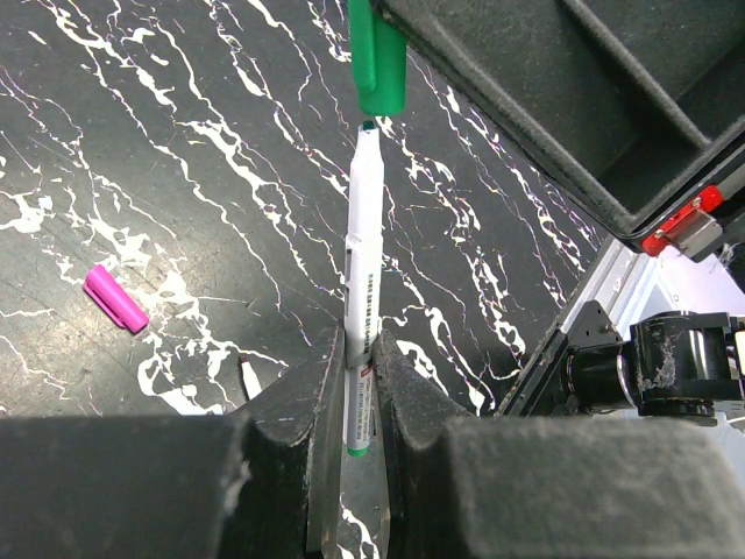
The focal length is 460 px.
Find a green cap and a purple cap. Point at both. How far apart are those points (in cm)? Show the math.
Green cap: pixel (378, 46), depth ≈ 9.0 cm
Purple cap: pixel (99, 284), depth ≈ 24.8 cm
Gap across the image ≈ 15.6 cm
Depth gap = 24.8 - 9.0 = 15.8 cm
Distance = sqrt(gap across the image^2 + depth gap^2) = sqrt(15.6^2 + 15.8^2) = 22.2 cm
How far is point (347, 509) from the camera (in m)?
0.301
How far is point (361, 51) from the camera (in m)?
0.090
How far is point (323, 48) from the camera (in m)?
0.396
